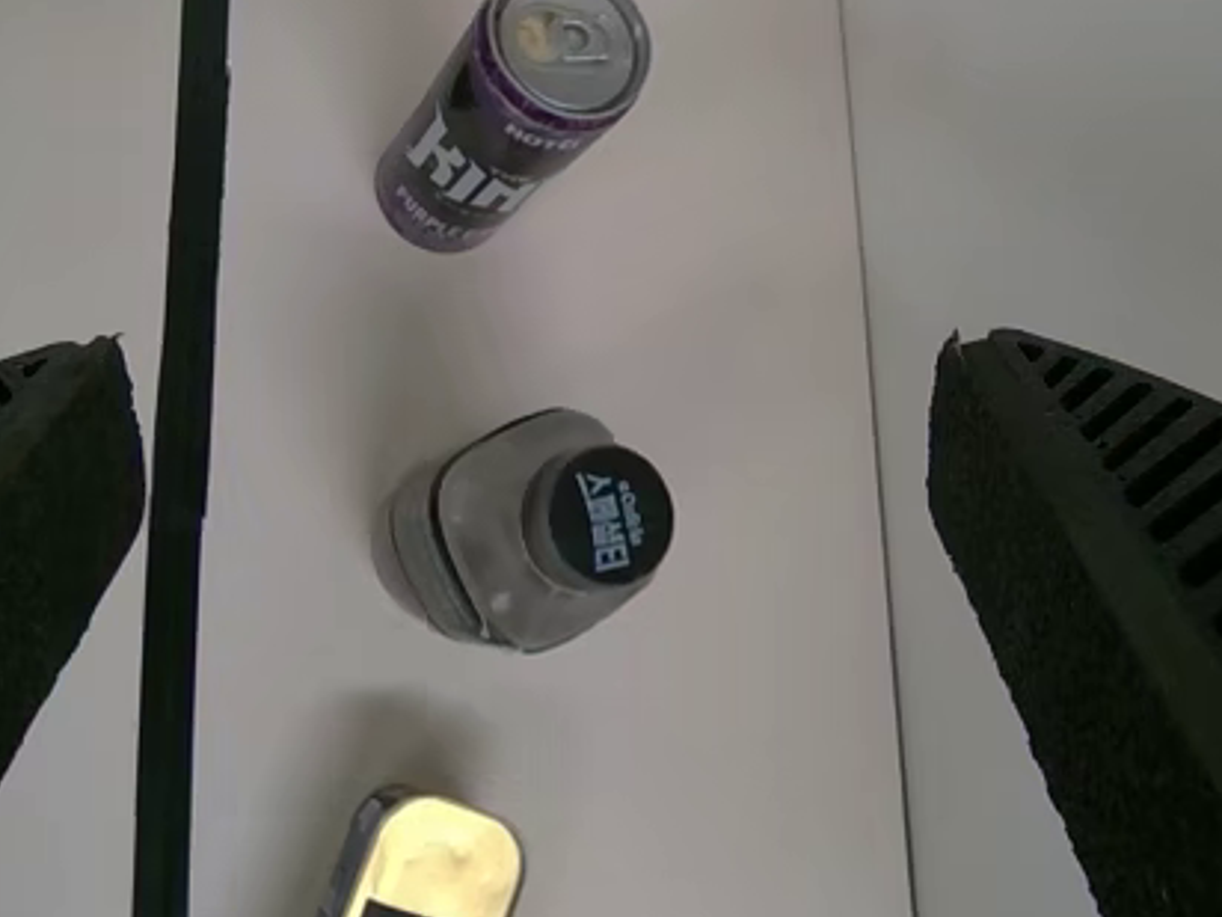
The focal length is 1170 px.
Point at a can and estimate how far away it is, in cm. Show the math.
Location: (547, 69)
Edges: (453, 54), (564, 166)
Apparent size = √((564 − 453)² + (166 − 54)²) = 158 px
True size ≈ 5.0 cm
Depth = focal length × true size ÷ apparent size = 1170 × 5.0 ÷ 158 = 37.0 cm
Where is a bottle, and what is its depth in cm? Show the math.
Location: (514, 544)
Edges: (478, 443), (576, 633)
Apparent size = √((576 − 478)² + (633 − 443)²) = 214 px
True size ≈ 6.3 cm
Depth = focal length × true size ÷ apparent size = 1170 × 6.3 ÷ 214 = 34.4 cm
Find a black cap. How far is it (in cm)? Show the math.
Location: (606, 517)
Edges: (566, 461), (651, 572)
Apparent size = √((651 − 566)² + (572 − 461)²) = 140 px
True size ≈ 3.8 cm
Depth = focal length × true size ÷ apparent size = 1170 × 3.8 ÷ 140 = 31.8 cm
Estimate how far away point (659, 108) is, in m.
0.553
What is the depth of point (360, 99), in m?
0.492
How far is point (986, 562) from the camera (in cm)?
10.1
